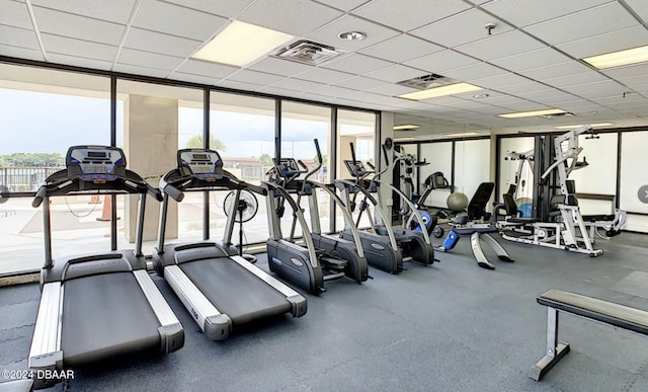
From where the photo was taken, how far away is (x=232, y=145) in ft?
20.0

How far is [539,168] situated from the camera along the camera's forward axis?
752 centimetres

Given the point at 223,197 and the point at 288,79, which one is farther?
the point at 223,197

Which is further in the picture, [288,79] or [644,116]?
[644,116]

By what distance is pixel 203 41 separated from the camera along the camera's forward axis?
345cm

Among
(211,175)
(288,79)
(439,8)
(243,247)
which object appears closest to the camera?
(439,8)

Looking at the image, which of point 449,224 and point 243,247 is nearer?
point 243,247

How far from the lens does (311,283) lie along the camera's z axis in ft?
13.3

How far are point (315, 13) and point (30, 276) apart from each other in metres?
4.45

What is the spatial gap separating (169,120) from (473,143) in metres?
8.67

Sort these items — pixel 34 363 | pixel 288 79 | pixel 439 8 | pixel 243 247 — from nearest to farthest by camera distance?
pixel 34 363
pixel 439 8
pixel 288 79
pixel 243 247

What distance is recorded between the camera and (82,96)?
16.5ft

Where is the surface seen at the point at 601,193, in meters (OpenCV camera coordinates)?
(6.79, -0.05, 9.05)

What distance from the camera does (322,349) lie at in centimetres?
291

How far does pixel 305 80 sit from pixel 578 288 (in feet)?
14.1

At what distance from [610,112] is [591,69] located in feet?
12.5

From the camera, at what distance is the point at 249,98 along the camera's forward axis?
605 cm

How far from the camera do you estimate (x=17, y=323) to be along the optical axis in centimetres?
328

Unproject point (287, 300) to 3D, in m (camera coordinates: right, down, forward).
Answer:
(-0.33, 0.94, 3.33)

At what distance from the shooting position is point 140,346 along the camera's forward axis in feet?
8.29

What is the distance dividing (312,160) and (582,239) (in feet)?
17.2

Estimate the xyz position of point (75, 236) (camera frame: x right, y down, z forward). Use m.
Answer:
(-3.98, 0.65, 5.93)

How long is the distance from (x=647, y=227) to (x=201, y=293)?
32.0 ft
